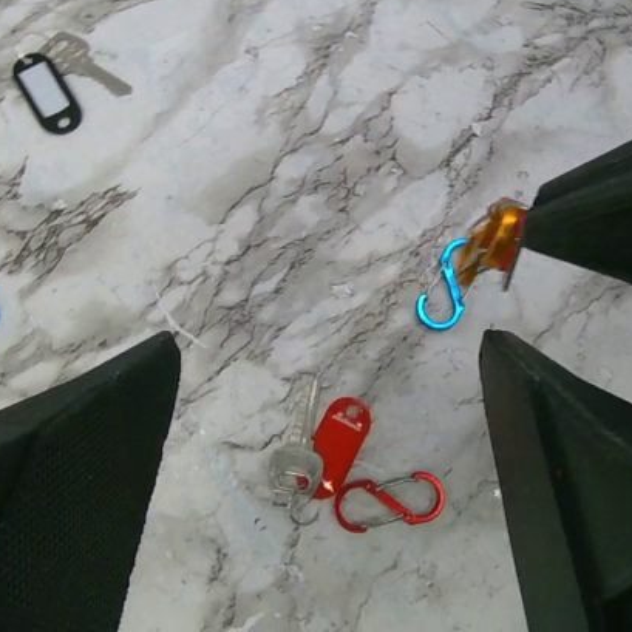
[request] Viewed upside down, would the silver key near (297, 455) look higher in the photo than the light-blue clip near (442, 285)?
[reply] yes
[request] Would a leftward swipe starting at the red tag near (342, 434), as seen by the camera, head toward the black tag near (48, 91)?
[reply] yes
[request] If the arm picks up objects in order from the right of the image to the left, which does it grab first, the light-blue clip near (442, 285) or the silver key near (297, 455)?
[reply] the light-blue clip
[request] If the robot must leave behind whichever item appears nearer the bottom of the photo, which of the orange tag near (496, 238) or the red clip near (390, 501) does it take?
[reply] the orange tag
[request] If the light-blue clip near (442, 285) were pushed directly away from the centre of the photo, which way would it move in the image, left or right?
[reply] right
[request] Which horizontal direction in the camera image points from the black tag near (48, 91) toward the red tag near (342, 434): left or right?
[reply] right
